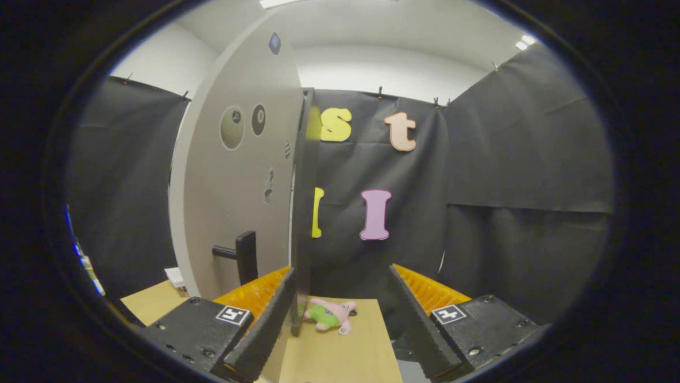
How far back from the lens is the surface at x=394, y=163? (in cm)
Approx. 107.2 centimetres.
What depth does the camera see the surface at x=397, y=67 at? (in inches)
Approx. 45.3 inches.
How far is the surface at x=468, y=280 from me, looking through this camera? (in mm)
Approx. 718 millimetres.
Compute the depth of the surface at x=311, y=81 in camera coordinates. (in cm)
Approx. 115.5 centimetres.
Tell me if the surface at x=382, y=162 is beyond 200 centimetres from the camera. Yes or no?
No.
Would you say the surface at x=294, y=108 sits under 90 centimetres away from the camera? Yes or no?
Yes.
